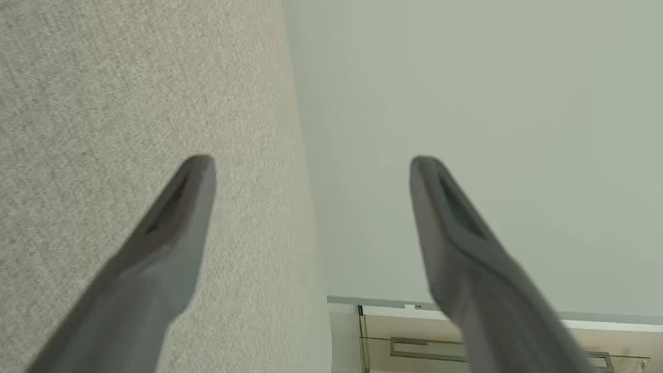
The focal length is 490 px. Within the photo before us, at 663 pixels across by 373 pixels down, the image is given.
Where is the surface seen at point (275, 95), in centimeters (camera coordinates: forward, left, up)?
(34.5, 4.0, 6.5)

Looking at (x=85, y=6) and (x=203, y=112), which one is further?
(x=203, y=112)

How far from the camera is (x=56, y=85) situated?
14.2cm

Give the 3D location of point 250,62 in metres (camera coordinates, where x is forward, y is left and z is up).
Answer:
(0.287, 0.049, 0.075)

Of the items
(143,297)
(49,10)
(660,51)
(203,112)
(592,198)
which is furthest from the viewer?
(592,198)

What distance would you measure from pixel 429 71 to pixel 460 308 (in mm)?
674

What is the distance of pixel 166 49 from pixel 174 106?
0.03 metres

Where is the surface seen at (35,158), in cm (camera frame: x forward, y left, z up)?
(13.8, 8.8, 0.8)

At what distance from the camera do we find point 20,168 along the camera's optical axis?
0.440ft

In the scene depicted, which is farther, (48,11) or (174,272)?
(48,11)

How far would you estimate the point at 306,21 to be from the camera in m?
0.71

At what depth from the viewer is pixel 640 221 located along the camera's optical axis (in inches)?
31.89

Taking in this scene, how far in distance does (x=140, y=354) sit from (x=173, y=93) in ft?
0.50

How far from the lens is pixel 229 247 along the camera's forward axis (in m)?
0.27

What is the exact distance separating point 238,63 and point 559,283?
2.685 ft

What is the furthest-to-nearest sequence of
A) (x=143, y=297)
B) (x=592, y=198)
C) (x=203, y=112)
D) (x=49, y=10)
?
(x=592, y=198)
(x=203, y=112)
(x=49, y=10)
(x=143, y=297)

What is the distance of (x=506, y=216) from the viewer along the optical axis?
2.793 feet

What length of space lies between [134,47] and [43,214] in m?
0.07

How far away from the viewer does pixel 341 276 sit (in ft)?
3.28

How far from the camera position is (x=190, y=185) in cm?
9.1

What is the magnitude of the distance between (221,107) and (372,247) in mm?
725

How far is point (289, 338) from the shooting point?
399mm

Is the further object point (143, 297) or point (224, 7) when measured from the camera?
point (224, 7)
